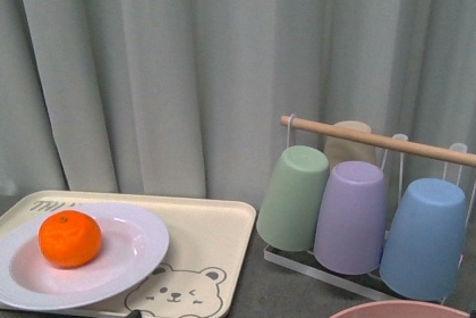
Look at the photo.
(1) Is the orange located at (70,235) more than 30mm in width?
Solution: yes
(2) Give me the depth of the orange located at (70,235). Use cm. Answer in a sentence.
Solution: From where the picture was taken, the orange located at (70,235) is about 55.4cm away.
